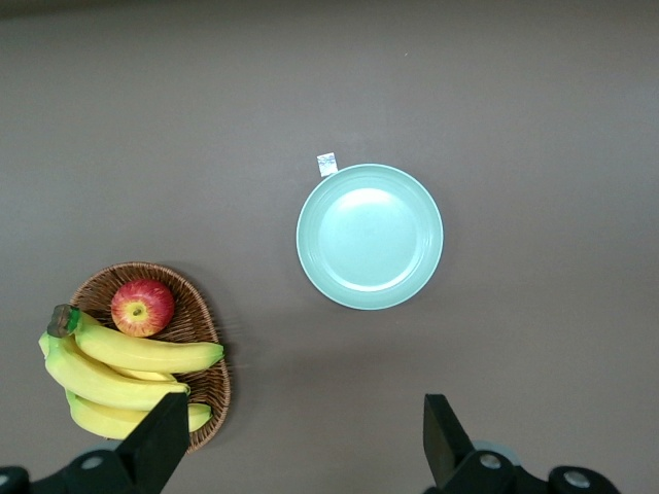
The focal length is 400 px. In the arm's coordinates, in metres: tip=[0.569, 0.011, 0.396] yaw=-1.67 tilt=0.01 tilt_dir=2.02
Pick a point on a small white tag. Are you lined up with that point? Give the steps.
Small white tag: pixel (326, 162)
Where the gripper would land: (327, 270)
Error right in the image: about 0.001 m
Error up in the image: about 0.150 m
Image right, in the arm's axes = (cos(yaw), sin(yaw)) = (cos(-1.67), sin(-1.67)) = (-0.099, -0.995)
Image up, in the arm's axes = (-sin(yaw), cos(yaw)) = (0.995, -0.099)
Move = error right * image right + error up * image up = 0.001 * (-0.099, -0.995) + 0.150 * (0.995, -0.099) = (0.149, -0.016) m
Target = tip + move = (0.569, 0.011) + (0.149, -0.016) = (0.718, -0.005) m
Distance to move = sqrt(0.149^2 + (-0.016)^2) = 0.150 m
Lined up (within 0.02 m)? 0.150 >= 0.02, so no
